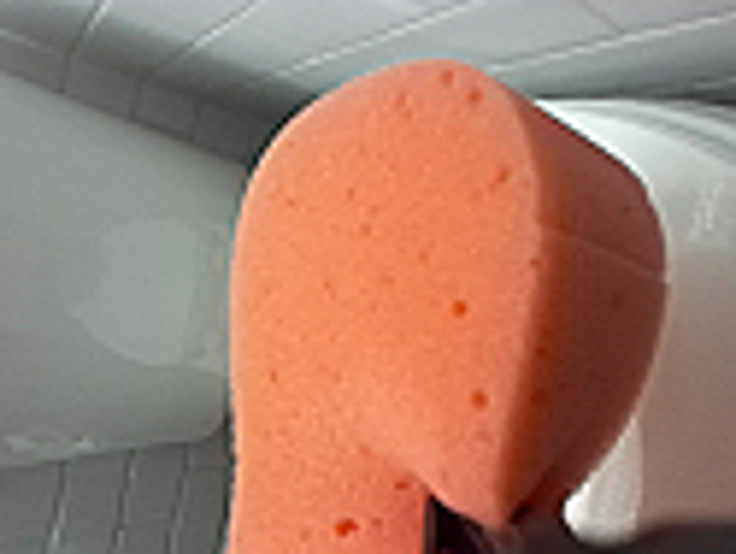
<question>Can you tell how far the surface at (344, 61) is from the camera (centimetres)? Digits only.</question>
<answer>44.2</answer>
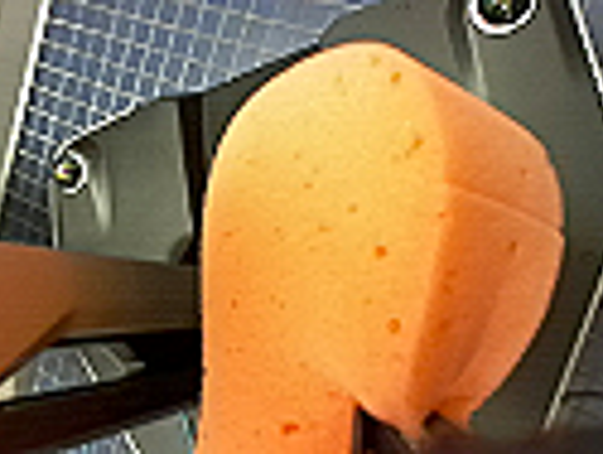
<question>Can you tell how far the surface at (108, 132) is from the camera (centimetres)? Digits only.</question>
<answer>56.4</answer>
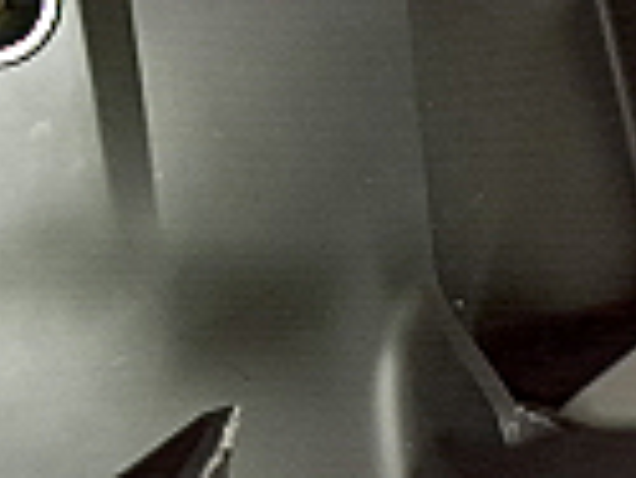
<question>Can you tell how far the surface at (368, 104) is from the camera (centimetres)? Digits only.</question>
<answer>20.9</answer>
